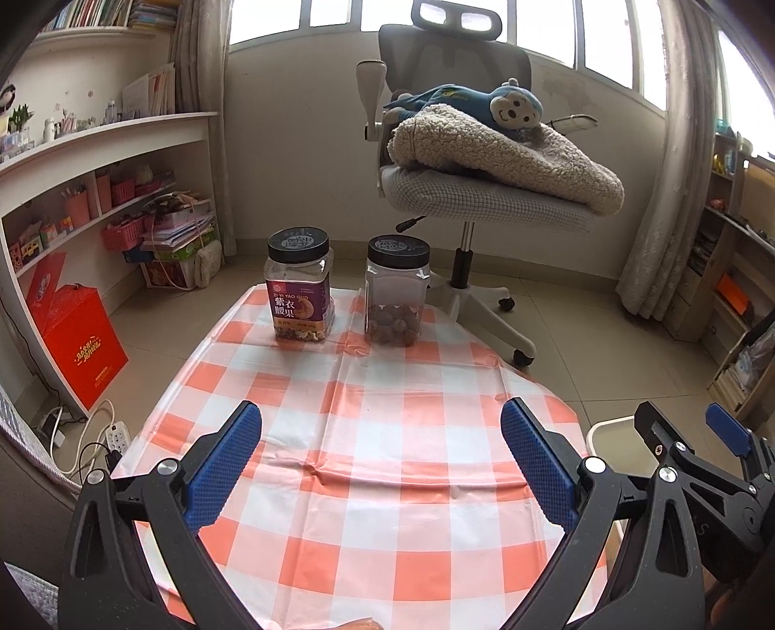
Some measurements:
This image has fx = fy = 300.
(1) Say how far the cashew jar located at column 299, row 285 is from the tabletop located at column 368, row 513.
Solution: 316 mm.
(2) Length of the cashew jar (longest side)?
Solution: 183 mm.
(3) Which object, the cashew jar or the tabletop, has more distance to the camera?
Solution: The cashew jar.
